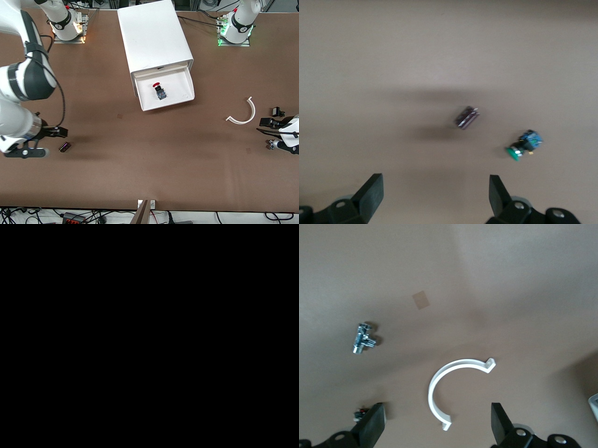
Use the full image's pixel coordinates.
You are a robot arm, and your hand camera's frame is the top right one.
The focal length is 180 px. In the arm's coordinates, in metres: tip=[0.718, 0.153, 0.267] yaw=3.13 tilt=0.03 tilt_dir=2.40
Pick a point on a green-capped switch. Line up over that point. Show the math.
Green-capped switch: pixel (524, 145)
Where the gripper would land: (441, 122)
Error right in the image ~ 0.194 m
Error up in the image ~ -0.054 m
Image right, in the arm's axes = (cos(yaw), sin(yaw)) = (cos(3.13), sin(3.13)) = (-1.000, 0.012)
Image up, in the arm's axes = (-sin(yaw), cos(yaw)) = (-0.012, -1.000)
Move = error right * image right + error up * image up = 0.194 * (-1.000, 0.012) + (-0.054) * (-0.012, -1.000) = (-0.193, 0.056) m
New position = tip + move = (0.718, 0.153) + (-0.193, 0.056) = (0.525, 0.209) m
Length of the move = sqrt((-0.193)**2 + 0.056**2) = 0.201 m
Lined up before the move (within 0.02 m)? 0.201 >= 0.02, so no
